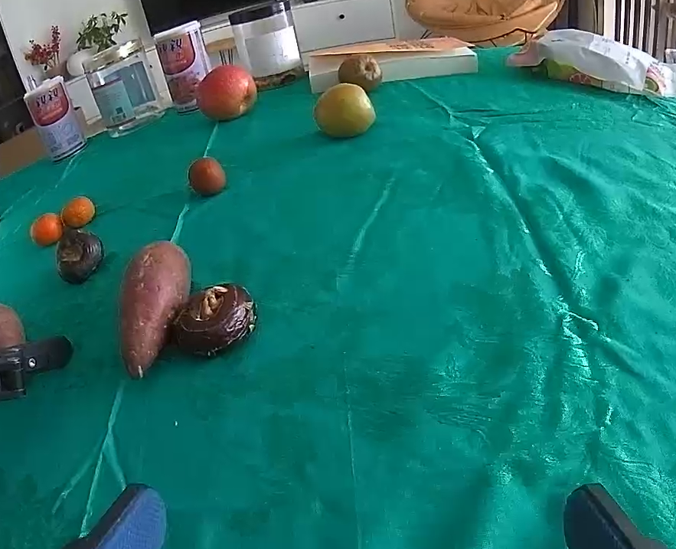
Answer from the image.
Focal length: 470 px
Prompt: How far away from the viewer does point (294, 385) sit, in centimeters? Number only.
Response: 21.1

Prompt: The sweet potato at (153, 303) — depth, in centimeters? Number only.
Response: 23.4

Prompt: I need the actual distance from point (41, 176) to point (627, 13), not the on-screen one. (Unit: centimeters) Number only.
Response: 235.7

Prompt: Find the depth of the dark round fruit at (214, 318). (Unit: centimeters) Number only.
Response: 22.8

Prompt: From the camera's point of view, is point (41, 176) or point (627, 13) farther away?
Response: point (627, 13)

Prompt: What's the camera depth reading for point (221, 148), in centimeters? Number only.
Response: 46.2

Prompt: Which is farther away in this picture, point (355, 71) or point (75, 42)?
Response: point (75, 42)

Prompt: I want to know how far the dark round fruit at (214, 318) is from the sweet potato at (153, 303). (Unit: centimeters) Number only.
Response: 3.7

